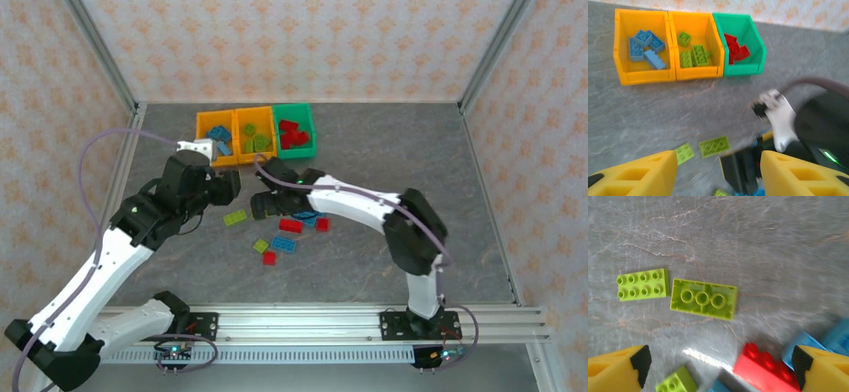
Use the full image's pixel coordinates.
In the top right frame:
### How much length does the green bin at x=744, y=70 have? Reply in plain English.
In the real world, the longest dimension of the green bin at x=744, y=70 is about 185 millimetres.

